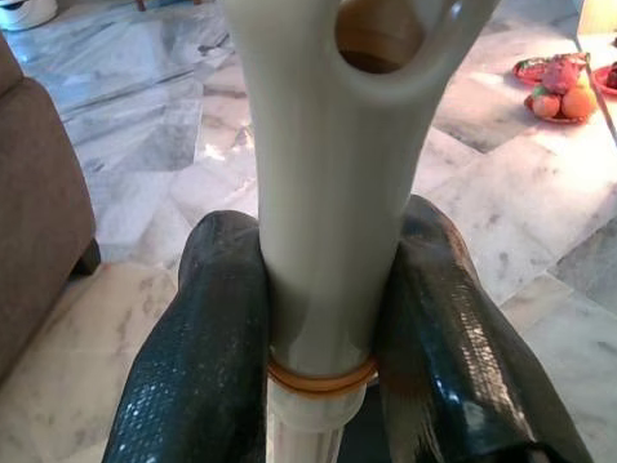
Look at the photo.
Q1. Depth estimate for the cream broom handle at 347,143, please. No need to be exact.
A1. Roughly 0.06 metres

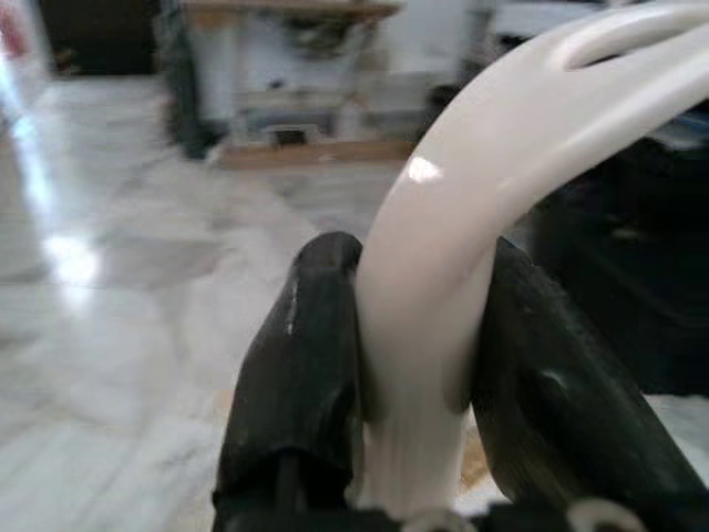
Q2. Depth estimate for the point at 470,340, please. No need to be exact.
A2. Roughly 0.07 metres

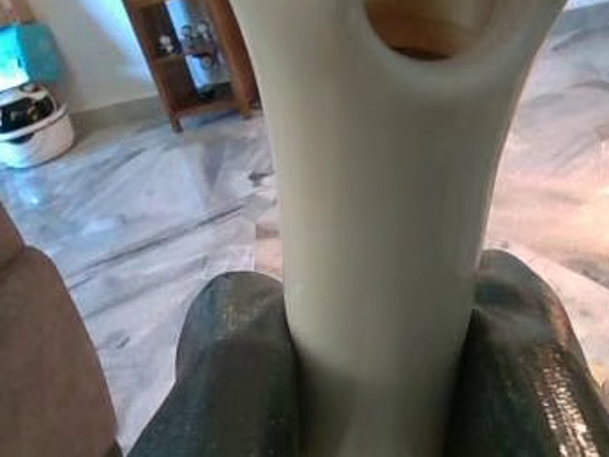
Q3. Depth estimate for the point at 322,438, please. No need to be exact.
A3. Roughly 0.09 metres

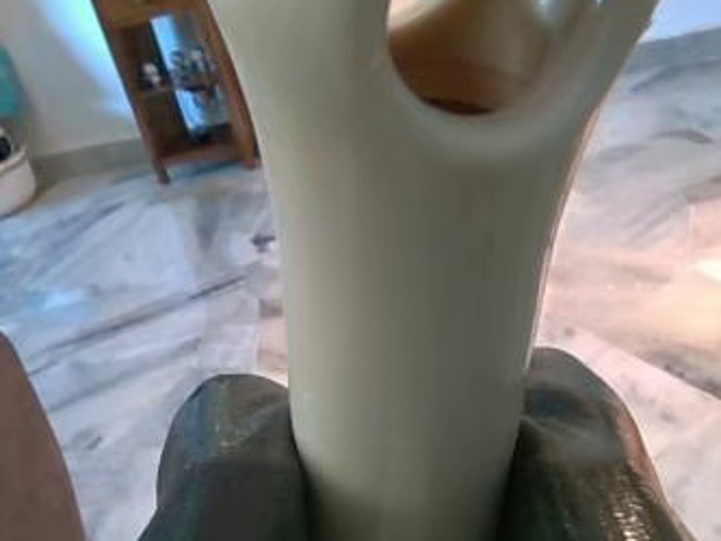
Q4. Depth estimate for the pale broom handle at 418,345, please. No need to be exact.
A4. Roughly 0.07 metres

